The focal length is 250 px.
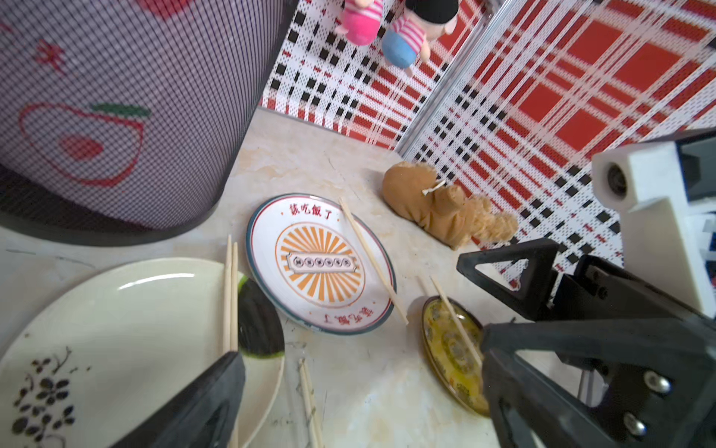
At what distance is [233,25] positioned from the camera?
0.158m

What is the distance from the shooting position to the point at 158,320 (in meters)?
0.191

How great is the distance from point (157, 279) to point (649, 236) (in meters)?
0.340

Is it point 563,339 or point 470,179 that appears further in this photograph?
point 470,179

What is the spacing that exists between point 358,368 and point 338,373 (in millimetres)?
24

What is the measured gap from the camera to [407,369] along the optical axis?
29.1cm

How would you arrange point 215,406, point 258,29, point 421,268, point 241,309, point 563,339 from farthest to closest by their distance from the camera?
point 421,268, point 241,309, point 258,29, point 563,339, point 215,406

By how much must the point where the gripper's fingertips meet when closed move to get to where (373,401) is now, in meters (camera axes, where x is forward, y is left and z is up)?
(0.149, -0.011, -0.113)

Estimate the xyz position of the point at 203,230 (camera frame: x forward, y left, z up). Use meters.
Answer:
(0.268, 0.168, -0.009)

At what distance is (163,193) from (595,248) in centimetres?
79.9

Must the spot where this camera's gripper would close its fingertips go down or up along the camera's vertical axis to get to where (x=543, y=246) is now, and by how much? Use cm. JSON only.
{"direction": "up", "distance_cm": 3.1}

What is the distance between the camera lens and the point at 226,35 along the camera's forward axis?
0.159 metres

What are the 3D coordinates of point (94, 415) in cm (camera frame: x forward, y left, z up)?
(14.5, 15.4, -10.4)

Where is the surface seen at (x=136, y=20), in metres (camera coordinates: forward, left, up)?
(0.126, 0.113, 0.095)

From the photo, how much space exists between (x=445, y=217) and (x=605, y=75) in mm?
486

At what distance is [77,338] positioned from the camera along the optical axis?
0.523 feet

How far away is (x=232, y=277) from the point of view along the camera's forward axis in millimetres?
229

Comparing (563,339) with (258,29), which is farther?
(258,29)

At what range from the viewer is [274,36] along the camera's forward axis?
0.642 ft

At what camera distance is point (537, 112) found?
25.55 inches

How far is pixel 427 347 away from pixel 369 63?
2.061 feet

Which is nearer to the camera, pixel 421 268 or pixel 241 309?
pixel 241 309

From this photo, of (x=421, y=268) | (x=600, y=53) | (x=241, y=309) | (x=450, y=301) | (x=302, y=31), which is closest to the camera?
(x=241, y=309)

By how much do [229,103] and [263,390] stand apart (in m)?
0.209

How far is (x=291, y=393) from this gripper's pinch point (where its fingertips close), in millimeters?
154

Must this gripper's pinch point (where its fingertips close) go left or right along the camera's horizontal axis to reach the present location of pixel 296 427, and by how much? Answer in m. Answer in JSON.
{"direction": "left", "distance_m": 0.051}

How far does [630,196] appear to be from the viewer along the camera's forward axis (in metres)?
0.142
